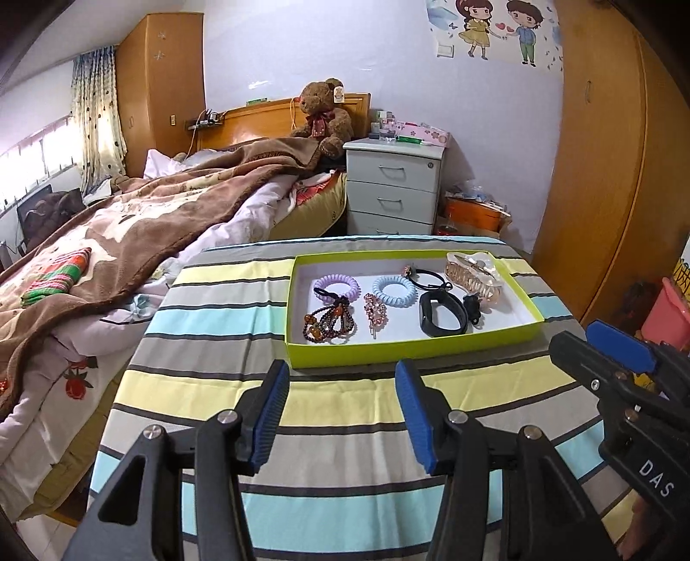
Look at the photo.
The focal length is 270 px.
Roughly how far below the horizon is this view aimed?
~36°
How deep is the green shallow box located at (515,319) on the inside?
~31 millimetres
